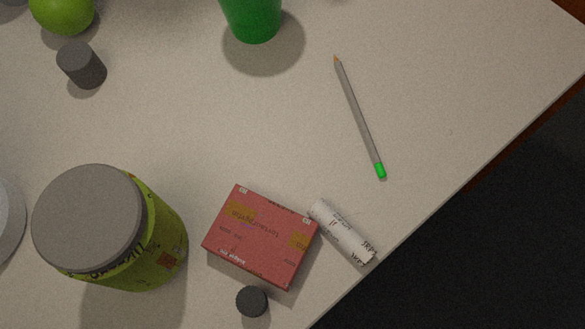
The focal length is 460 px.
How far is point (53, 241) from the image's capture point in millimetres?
311

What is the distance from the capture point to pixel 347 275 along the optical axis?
16.23 inches

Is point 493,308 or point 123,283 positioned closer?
point 123,283

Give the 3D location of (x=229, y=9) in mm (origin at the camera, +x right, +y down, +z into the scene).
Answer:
(-62, -151, 446)

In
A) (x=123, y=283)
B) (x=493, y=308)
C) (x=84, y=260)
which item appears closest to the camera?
(x=84, y=260)

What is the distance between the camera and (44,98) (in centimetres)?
49.0

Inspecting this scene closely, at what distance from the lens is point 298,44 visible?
50.1 centimetres

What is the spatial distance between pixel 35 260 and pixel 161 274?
0.137 m

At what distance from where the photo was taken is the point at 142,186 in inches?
13.47

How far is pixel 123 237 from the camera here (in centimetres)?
31.0

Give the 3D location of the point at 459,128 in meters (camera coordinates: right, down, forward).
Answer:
(0.167, -0.036, 0.458)

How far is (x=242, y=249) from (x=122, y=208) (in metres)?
0.117

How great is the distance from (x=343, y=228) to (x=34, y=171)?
1.033 feet

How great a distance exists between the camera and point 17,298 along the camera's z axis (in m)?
0.417

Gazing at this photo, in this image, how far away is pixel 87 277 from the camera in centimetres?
32.0

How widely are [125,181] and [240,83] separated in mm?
200

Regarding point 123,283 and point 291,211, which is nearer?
point 123,283
